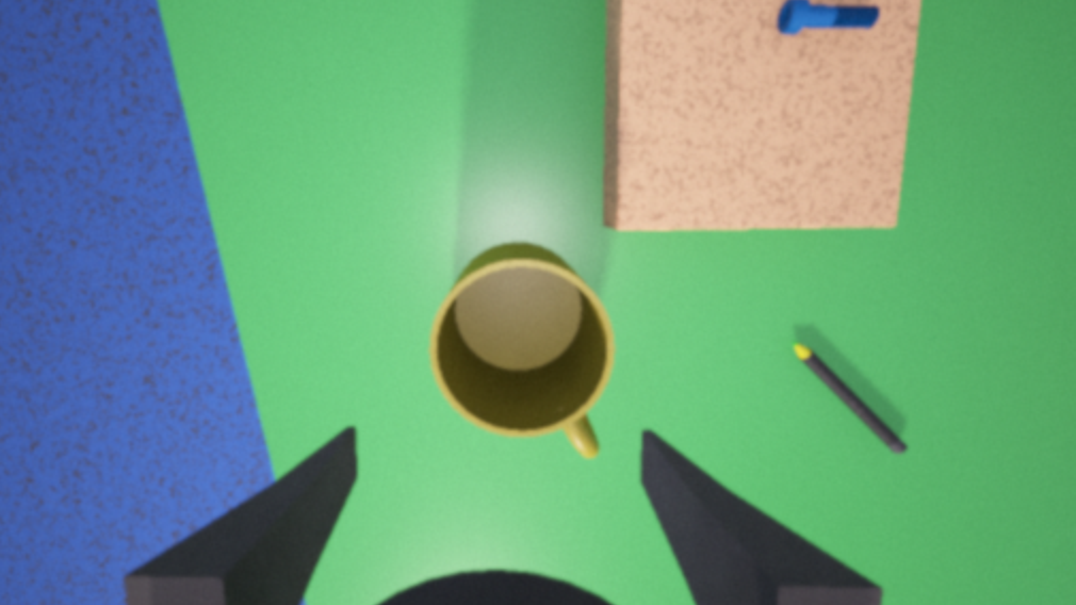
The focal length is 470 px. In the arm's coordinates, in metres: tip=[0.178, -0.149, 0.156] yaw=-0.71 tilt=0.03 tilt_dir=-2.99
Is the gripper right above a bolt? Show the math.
Bolt: at (823, 15)
Going straight down, the gripper lands at: (503, 326)
Offset right in the picture ≈ 0.146 m
Offset up in the picture ≈ 0.161 m
Picture right, in the arm's axes = (cos(yaw), sin(yaw)) = (cos(-0.71), sin(-0.71)) = (0.758, -0.652)
Picture up, in the arm's axes = (-sin(yaw), cos(yaw)) = (0.652, 0.758)
Move = offset right × picture right + offset up × picture up = 0.146 × (0.758, -0.652) + 0.161 × (0.652, 0.758) = (0.216, 0.027) m
New position = tip + move = (0.178, -0.149) + (0.216, 0.027) = (0.394, -0.122) m
Length of the move = √(0.216² + 0.027²) = 0.218 m
Lined up (within 0.02 m)? 0.218 ≥ 0.02, so no
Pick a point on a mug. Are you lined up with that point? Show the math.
Mug: at (523, 346)
Going straight down, the gripper lands at: (503, 326)
Offset right in the picture ≈ 0.013 m
Offset up in the picture ≈ -0.012 m
Picture right, in the arm's axes = (cos(yaw), sin(yaw)) = (cos(-0.71), sin(-0.71)) = (0.758, -0.652)
Picture up, in the arm's axes = (-sin(yaw), cos(yaw)) = (0.652, 0.758)
Move = offset right × picture right + offset up × picture up = 0.013 × (0.758, -0.652) + (-0.012) × (0.652, 0.758) = (0.002, -0.018) m
New position = tip + move = (0.178, -0.149) + (0.002, -0.018) = (0.180, -0.167) m
Length of the move = √(0.002² + (-0.018)²) = 0.018 m
Lined up (within 0.02 m)? 0.018 < 0.02, so yes
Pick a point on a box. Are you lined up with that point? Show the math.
Box: at (723, 56)
Going straight down, the gripper lands at: (503, 326)
Offset right in the picture ≈ 0.108 m
Offset up in the picture ≈ 0.148 m
Picture right, in the arm's axes = (cos(yaw), sin(yaw)) = (cos(-0.71), sin(-0.71)) = (0.758, -0.652)
Picture up, in the arm's axes = (-sin(yaw), cos(yaw)) = (0.652, 0.758)
Move = offset right × picture right + offset up × picture up = 0.108 × (0.758, -0.652) + 0.148 × (0.652, 0.758) = (0.178, 0.042) m
New position = tip + move = (0.178, -0.149) + (0.178, 0.042) = (0.356, -0.107) m
Length of the move = √(0.178² + 0.042²) = 0.183 m
Lined up (within 0.02 m)? 0.183 ≥ 0.02, so no
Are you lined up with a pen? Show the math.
Pen: at (851, 399)
Going straight down, the gripper lands at: (503, 326)
Offset right in the picture ≈ 0.212 m
Offset up in the picture ≈ -0.042 m
Picture right, in the arm's axes = (cos(yaw), sin(yaw)) = (cos(-0.71), sin(-0.71)) = (0.758, -0.652)
Picture up, in the arm's axes = (-sin(yaw), cos(yaw)) = (0.652, 0.758)
Move = offset right × picture right + offset up × picture up = 0.212 × (0.758, -0.652) + (-0.042) × (0.652, 0.758) = (0.133, -0.170) m
New position = tip + move = (0.178, -0.149) + (0.133, -0.170) = (0.311, -0.319) m
Length of the move = √(0.133² + (-0.170)²) = 0.216 m
Lined up (within 0.02 m)? 0.216 ≥ 0.02, so no
